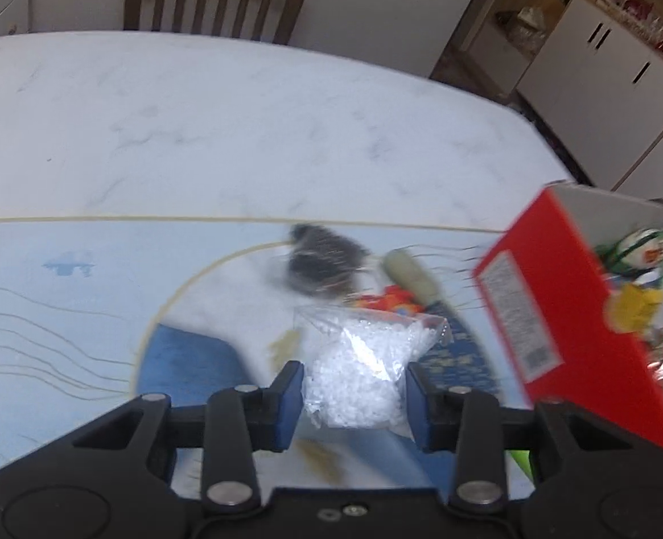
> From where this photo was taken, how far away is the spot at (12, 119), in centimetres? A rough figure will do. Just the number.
28
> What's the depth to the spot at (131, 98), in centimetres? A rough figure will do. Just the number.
34
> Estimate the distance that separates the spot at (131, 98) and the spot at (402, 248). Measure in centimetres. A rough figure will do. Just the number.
28
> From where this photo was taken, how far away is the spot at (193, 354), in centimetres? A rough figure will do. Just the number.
23
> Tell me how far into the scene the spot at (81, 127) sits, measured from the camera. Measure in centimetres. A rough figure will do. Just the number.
30
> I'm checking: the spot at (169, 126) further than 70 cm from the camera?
No
